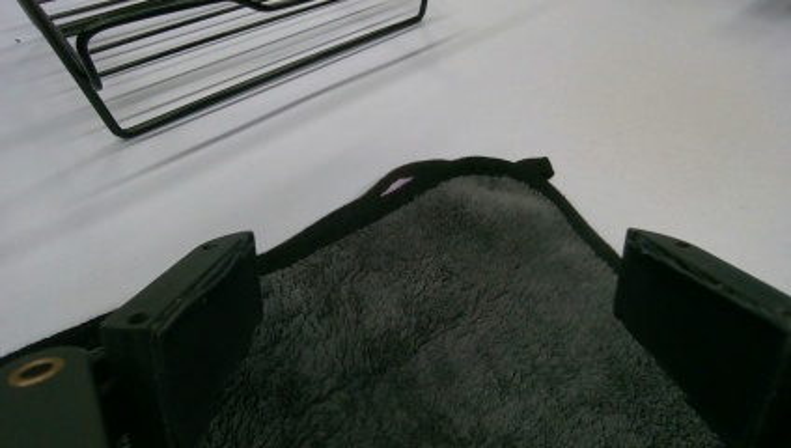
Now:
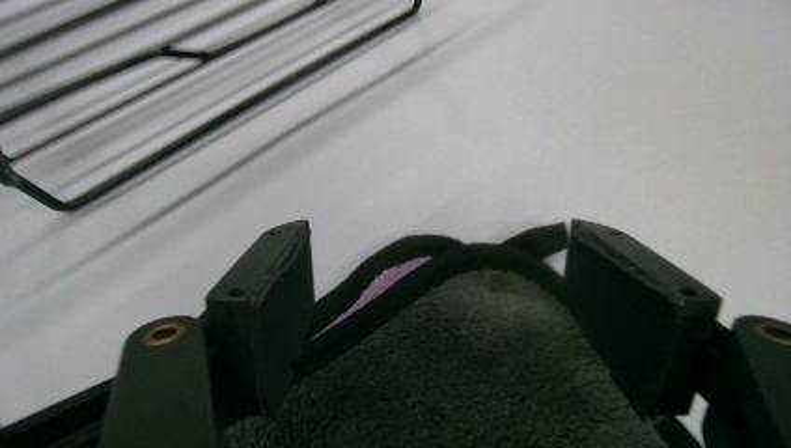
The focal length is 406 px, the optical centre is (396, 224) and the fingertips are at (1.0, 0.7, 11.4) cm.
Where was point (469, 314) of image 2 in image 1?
[472, 199]
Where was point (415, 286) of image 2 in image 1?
[426, 181]
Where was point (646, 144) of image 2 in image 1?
[612, 118]
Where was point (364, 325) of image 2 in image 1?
[384, 208]
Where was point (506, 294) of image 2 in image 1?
[502, 191]
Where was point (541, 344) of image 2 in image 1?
[533, 223]
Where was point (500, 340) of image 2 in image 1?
[499, 219]
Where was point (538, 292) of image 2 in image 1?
[528, 190]
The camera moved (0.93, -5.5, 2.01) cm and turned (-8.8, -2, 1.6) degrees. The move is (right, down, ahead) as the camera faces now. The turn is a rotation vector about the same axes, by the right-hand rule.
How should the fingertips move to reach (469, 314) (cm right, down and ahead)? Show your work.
In image 1: (472, 199)
Lens distortion: small
Without the rotation = (472, 199) rotated by (8.8, 2, -1.6) degrees = (487, 132)
Disparity in y = 132 - 314 = -182 px
Pixels from centre = 132 - 224 = -92 px
Depth = (focal length * move down - pixels from centre * move ahead) / disparity = (406 * (-5.5) - (-92) * 2.01) / (-182) = (-2233 - (-184.92)) / (-182) = -2048.08 / (-182) = 11.3 cm
Right of the camera = (x - centre x) * depth / focal length = (469 - 396) * 11.3 / 406 = 2.0 cm
Down from the camera = (y - centre y) * depth / focal length = (314 - 224) * 11.3 / 406 = 2.5 cm
Offset = (right, down, depth) - fingertips = (2.0, 2.5, 11.3) - (1.0, 0.7, 11.4) = (1.0, 1.8, -0.1) cm
Would the fingertips close on that exact spot? maybe
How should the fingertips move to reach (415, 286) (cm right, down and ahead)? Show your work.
In image 1: (426, 181)
Lens distortion: small
Without the rotation = (426, 181) rotated by (8.8, 2, -1.6) degrees = (439, 115)
Disparity in y = 115 - 286 = -171 px
Pixels from centre = 115 - 224 = -109 px
Depth = (focal length * move down - pixels from centre * move ahead) / disparity = (406 * (-5.5) - (-109) * 2.01) / (-171) = (-2233 - (-219.09)) / (-171) = -2013.91 / (-171) = 11.8 cm
Right of the camera = (x - centre x) * depth / focal length = (415 - 396) * 11.8 / 406 = 0.6 cm
Down from the camera = (y - centre y) * depth / focal length = (286 - 224) * 11.8 / 406 = 1.8 cm
Offset = (right, down, depth) - fingertips = (0.6, 1.8, 11.8) - (1.0, 0.7, 11.4) = (-0.4, 1.1, 0.4) cm
Would the fingertips close on that exact spot? maybe
